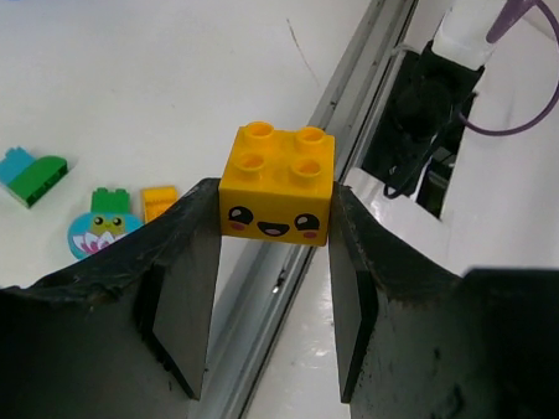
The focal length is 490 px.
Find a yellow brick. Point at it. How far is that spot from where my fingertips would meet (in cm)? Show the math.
Where the fingertips would meet: pixel (273, 194), depth ≈ 14.9 cm
Yellow brick: pixel (275, 187), depth ≈ 13.7 cm
Forward = object depth - fingertip depth = 13.7 - 14.9 = -1.2 cm
Right of the fingertips ≈ 0.1 cm
Down from the fingertips ≈ -0.3 cm
Straight-line distance = √(forward² + right² + down²) = √((-1.2)² + 0.1² + (-0.3)²) = 1.2 cm
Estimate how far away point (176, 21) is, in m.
0.559
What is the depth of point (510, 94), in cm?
70.9
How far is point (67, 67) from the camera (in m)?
0.492
